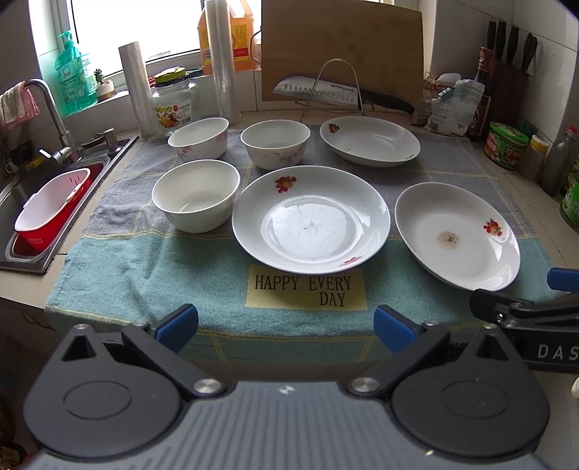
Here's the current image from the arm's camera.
Is the surface at column 370, row 339 further away from the camera than the surface at column 336, row 253?
1) Yes
2) No
2
From where this photo was taken, how far away is the surface at column 176, row 39?
1) 813 millimetres
2) 569 millimetres
2
So how far is the surface at column 303, row 10 from the surface at column 176, row 39?
1) 194 millimetres
2) 410 millimetres
2
Where along the depth axis is the surface at column 483, row 333, counting from the camera?
1) 33 millimetres
2) 15 millimetres
3) 71 millimetres
3
Find the depth of the surface at column 178, row 303.
1) 509 millimetres
2) 1067 millimetres
3) 242 millimetres
3
